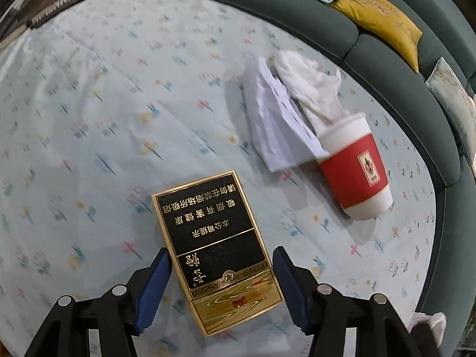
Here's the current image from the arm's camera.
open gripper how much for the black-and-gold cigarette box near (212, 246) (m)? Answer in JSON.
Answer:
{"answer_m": 0.054}
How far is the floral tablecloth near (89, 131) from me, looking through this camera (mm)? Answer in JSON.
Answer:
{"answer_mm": 148}
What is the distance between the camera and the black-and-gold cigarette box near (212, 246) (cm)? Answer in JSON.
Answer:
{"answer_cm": 11.4}
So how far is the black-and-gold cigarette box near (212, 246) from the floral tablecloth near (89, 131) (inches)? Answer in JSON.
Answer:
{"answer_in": 5.8}
